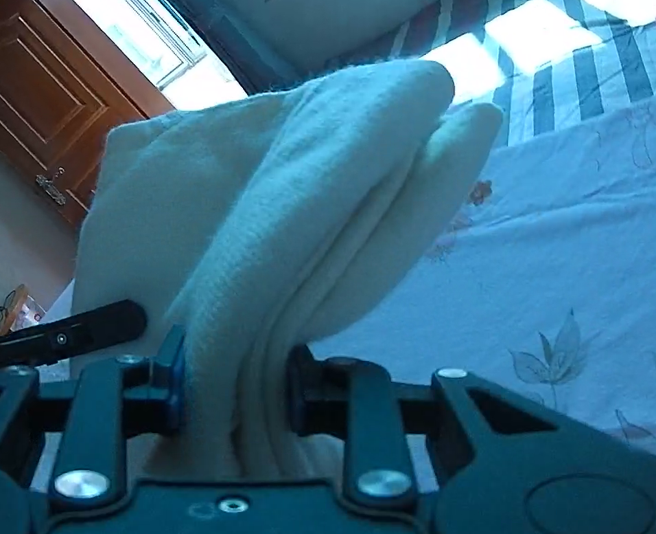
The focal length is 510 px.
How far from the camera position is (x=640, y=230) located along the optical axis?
31.4 cm

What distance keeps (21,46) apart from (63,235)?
41.21 inches

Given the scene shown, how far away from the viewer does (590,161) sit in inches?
15.37

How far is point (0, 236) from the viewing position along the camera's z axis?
211.3 cm

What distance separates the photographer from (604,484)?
59 mm

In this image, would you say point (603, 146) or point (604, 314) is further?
point (603, 146)

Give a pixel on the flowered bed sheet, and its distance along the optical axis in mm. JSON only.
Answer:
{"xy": [626, 232], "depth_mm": 322}

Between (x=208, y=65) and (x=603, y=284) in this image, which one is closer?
(x=603, y=284)

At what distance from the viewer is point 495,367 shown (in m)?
0.327

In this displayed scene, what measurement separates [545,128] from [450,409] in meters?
0.914

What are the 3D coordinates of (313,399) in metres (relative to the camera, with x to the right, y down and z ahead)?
(-0.002, 0.026, 0.099)

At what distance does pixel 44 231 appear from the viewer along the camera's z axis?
7.515 ft

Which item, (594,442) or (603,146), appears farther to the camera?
(603,146)

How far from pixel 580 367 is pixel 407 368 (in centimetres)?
13.3

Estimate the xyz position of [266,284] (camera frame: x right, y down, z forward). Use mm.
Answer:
(-13, 4, 112)

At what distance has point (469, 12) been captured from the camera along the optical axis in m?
1.445

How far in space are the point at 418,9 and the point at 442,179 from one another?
1901mm

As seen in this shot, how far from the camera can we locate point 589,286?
1.041ft
